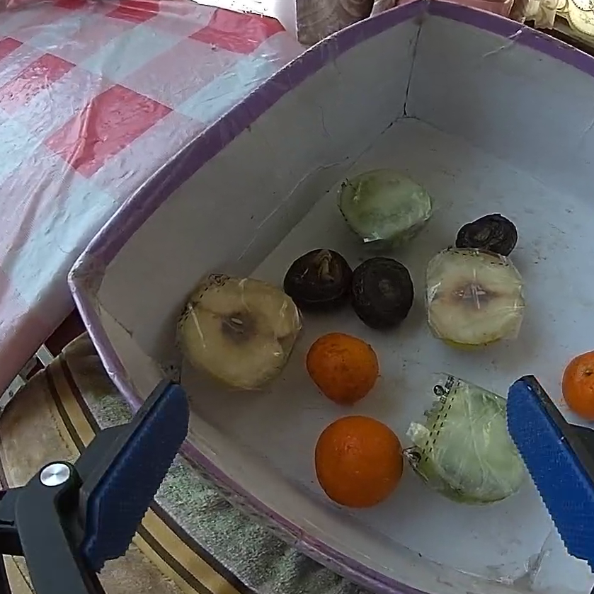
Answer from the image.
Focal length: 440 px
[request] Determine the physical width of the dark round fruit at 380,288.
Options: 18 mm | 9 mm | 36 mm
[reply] 36 mm
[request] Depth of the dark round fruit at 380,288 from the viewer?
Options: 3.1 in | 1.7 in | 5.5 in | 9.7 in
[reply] 9.7 in
